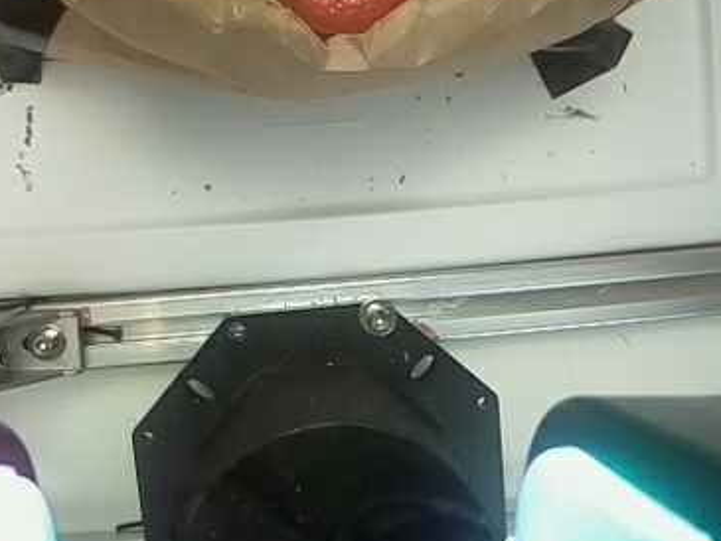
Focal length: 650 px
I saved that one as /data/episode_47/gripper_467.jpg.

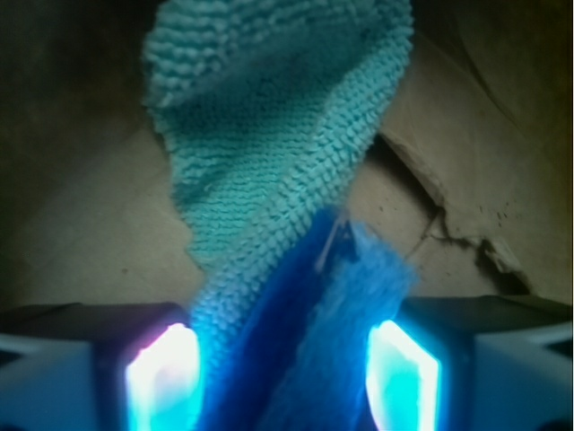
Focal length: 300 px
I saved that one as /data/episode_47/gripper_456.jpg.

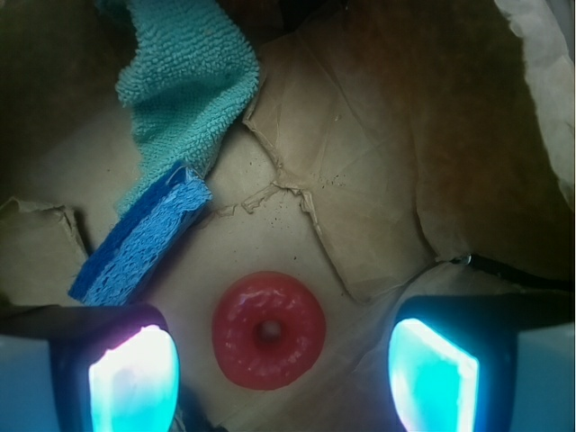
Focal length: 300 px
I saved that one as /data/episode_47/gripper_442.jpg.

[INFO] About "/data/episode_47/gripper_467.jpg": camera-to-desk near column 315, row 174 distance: 272 mm.
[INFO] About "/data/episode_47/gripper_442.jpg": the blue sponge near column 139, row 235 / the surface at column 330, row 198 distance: 99 mm.
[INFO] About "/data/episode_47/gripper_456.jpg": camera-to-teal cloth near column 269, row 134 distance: 71 mm.
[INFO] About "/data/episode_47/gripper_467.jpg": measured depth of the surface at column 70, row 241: 260 mm.
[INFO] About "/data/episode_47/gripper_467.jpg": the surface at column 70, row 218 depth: 260 mm.
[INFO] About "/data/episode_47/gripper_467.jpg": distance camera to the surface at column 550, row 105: 283 mm.
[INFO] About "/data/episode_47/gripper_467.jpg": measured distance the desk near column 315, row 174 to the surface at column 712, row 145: 171 mm.
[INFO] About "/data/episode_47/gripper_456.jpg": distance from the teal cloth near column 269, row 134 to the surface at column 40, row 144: 52 mm.
